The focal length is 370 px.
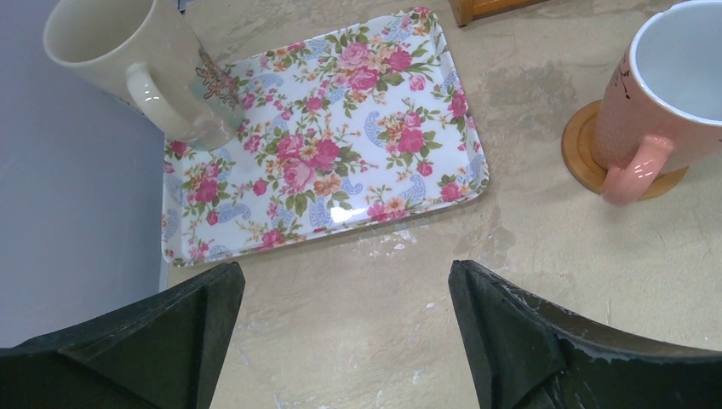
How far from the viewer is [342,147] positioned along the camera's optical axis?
0.34 metres

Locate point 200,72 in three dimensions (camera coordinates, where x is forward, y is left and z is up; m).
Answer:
(0.303, 0.138, 0.113)

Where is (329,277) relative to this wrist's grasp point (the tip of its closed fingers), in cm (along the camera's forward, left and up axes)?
(16.0, 2.4, -3.3)

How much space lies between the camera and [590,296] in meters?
0.26

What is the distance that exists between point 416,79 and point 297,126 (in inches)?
4.88

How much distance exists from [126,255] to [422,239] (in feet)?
0.92

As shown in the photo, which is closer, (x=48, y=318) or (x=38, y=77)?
(x=48, y=318)

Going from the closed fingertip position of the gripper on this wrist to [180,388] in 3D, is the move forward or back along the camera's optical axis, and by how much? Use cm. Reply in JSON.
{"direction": "back", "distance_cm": 4.9}

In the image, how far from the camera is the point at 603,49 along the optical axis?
32.5cm

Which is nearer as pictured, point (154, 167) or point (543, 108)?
point (543, 108)

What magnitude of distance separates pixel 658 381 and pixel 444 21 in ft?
1.27

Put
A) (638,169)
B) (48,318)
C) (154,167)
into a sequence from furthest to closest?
(154,167), (48,318), (638,169)

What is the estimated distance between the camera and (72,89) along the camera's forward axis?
328 millimetres

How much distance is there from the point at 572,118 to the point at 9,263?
1.440ft

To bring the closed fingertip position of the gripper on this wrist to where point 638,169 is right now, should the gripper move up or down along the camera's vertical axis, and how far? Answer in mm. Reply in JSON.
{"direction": "up", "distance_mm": 46}

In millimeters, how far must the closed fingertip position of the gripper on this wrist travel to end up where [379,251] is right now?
160

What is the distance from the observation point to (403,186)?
1.041 ft

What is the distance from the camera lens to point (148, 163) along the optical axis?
0.40m

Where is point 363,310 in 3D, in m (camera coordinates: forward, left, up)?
(0.293, 0.003, -0.082)

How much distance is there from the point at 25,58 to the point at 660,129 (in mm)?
456

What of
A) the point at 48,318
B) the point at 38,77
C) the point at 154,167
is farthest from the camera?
the point at 154,167

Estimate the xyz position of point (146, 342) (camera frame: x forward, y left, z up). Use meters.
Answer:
(0.085, 0.051, -0.031)

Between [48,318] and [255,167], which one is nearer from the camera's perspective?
[48,318]

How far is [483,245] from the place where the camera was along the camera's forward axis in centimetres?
29.1

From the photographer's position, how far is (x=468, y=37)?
1.176ft

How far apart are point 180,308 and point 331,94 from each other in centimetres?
30.0

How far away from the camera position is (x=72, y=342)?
0.07 m
